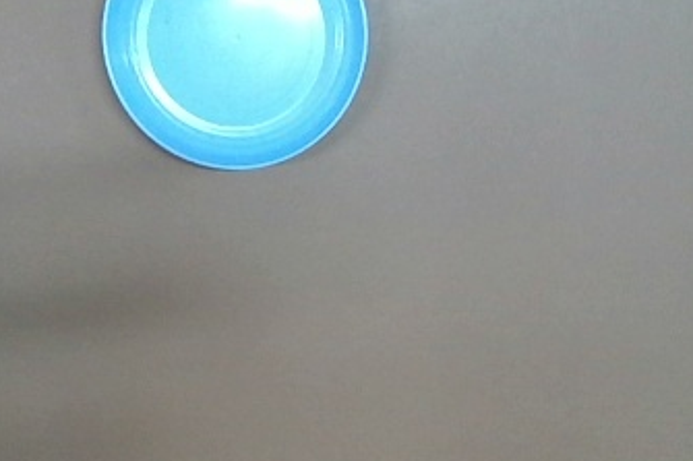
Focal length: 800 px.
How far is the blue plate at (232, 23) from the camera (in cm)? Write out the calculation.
Physical span ≈ 19.6 cm
Opposite edges: (104, 35), (367, 35)
Span in the image = 367 - 104 = 263 px
Depth = focal length × physical span / span in the image = 800 × 19.6 / 263 = 59.6 cm
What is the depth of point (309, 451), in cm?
69.2
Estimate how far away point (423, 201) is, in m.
0.649
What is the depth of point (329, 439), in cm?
69.0
